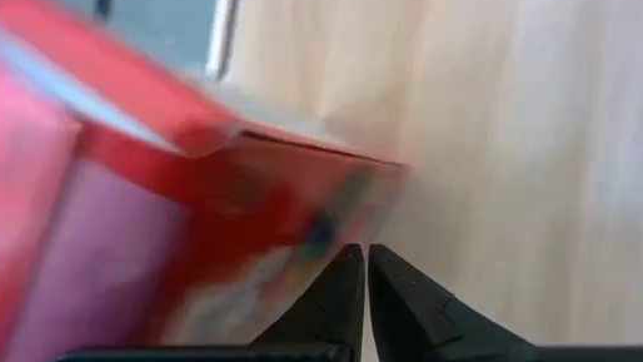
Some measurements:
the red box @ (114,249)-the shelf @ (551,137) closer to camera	the red box
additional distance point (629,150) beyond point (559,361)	9.2 centimeters
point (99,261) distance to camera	4.9 centimeters
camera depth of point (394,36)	15.1 centimeters
